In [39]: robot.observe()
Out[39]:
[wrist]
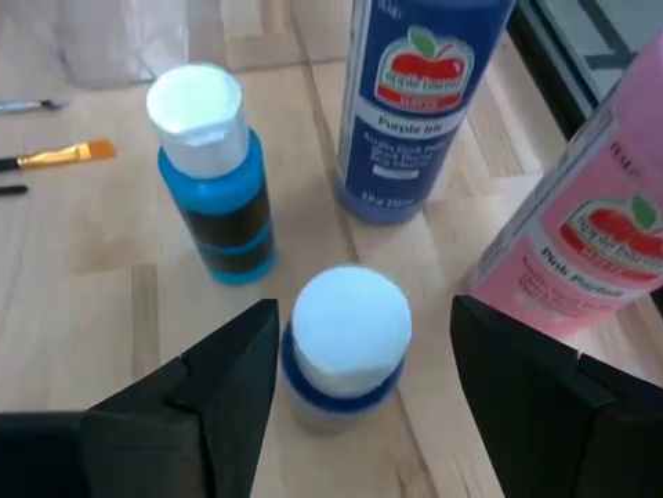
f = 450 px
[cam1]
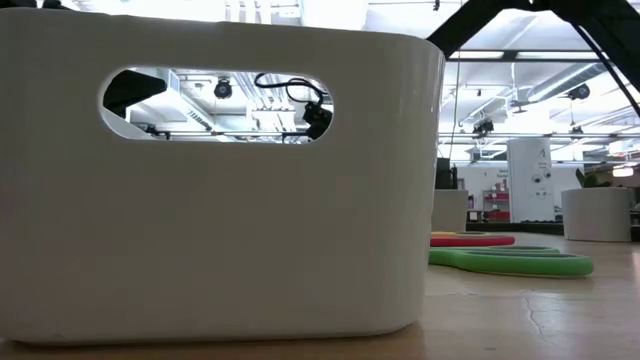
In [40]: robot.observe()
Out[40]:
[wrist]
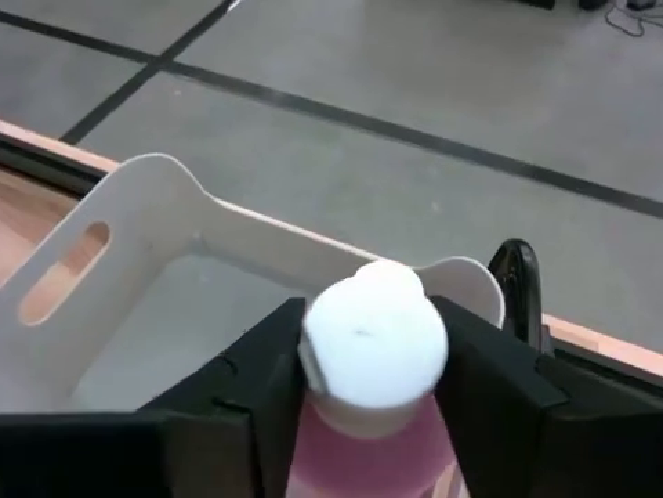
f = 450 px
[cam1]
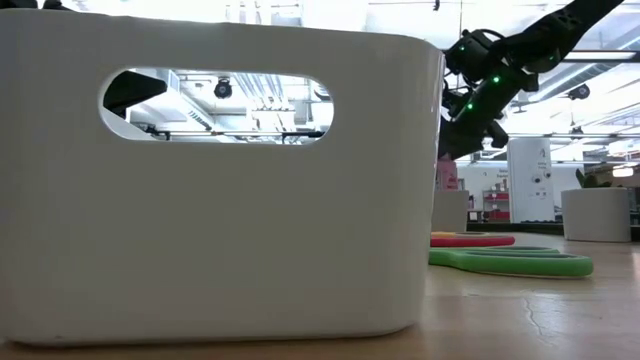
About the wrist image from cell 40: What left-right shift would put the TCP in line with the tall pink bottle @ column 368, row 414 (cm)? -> 0.4 cm left
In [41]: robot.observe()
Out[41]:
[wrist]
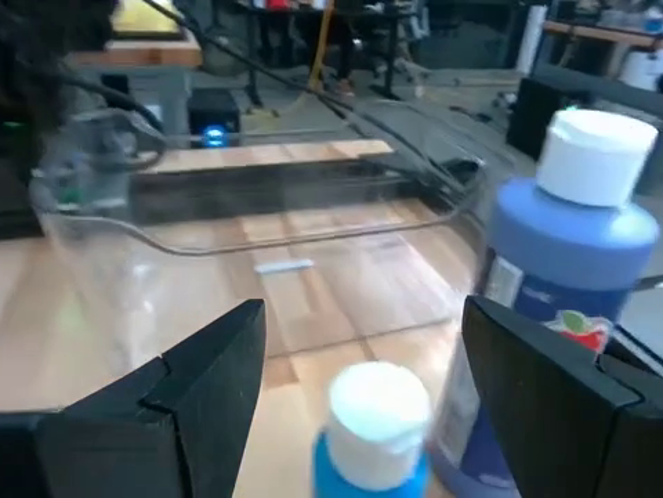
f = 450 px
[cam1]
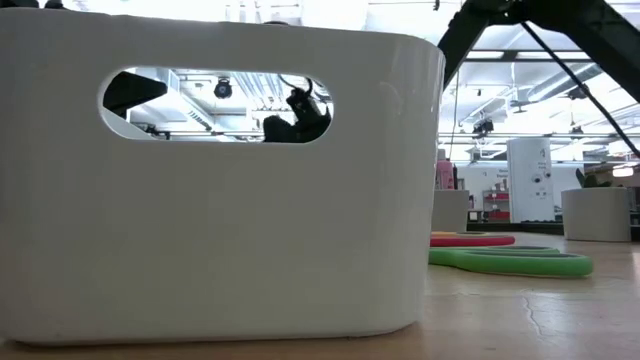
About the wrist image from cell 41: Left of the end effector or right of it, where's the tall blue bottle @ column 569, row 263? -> right
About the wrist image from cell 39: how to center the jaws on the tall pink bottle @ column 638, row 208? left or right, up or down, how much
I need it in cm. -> 6.2 cm right, 2.7 cm up
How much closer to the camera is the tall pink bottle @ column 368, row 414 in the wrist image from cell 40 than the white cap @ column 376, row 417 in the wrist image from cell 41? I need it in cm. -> 3.4 cm
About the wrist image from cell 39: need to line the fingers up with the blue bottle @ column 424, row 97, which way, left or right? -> right
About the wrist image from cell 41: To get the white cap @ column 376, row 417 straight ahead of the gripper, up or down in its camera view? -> down
